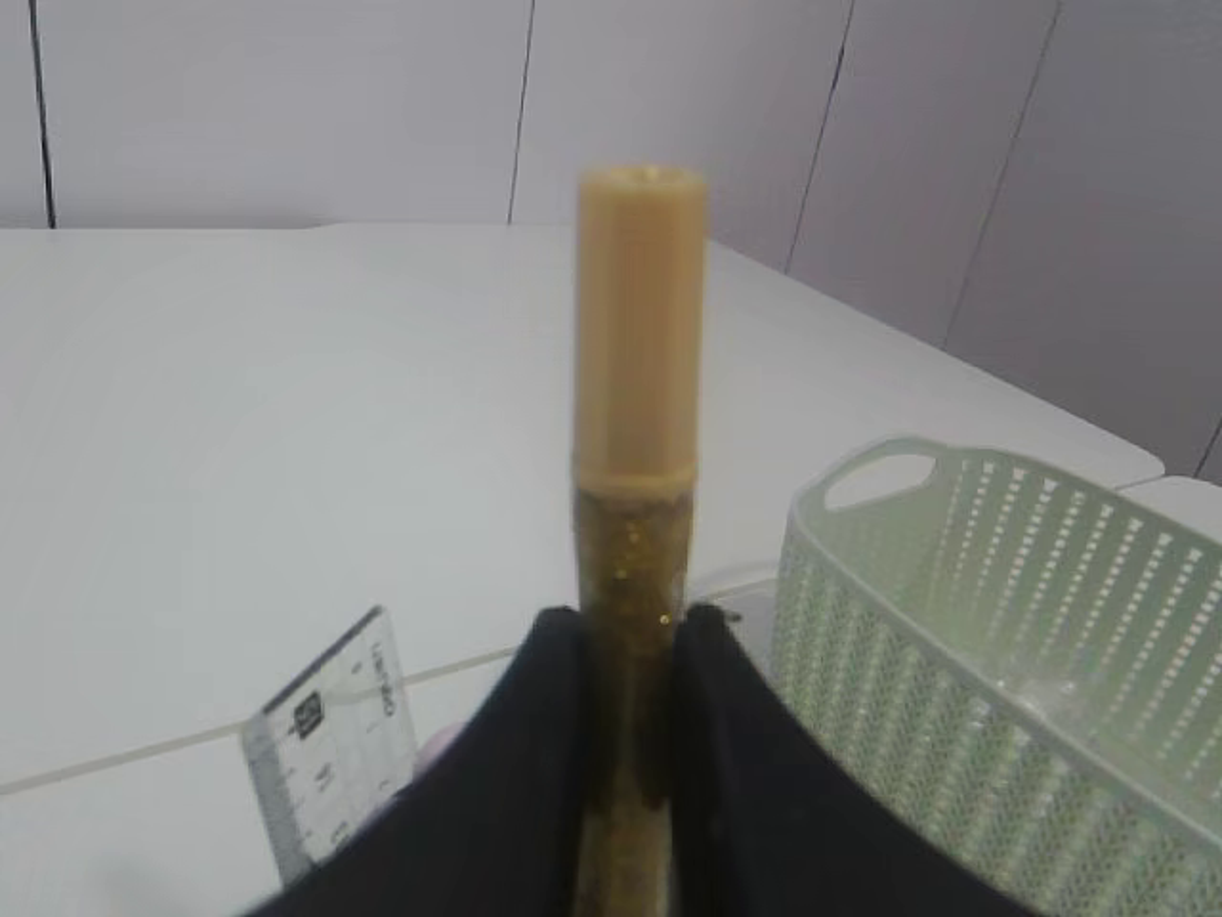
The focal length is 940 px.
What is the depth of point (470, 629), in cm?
37.3
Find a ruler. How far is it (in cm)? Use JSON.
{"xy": [329, 746], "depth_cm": 13.0}
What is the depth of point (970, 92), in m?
1.212
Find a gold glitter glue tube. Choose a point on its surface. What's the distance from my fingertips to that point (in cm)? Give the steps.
Where the fingertips would meet: pixel (629, 674), depth ≈ 12.0 cm
Gold glitter glue tube: pixel (642, 211), depth ≈ 8.8 cm
Forward = object depth - fingertip depth = 8.8 - 12.0 = -3.2 cm
Right of the fingertips ≈ 0.1 cm
Down from the fingertips ≈ -5.2 cm
Distance = sqrt(forward^2 + right^2 + down^2) = sqrt((-3.2)^2 + 0.1^2 + (-5.2)^2) = 6.1 cm
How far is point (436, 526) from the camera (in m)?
0.434
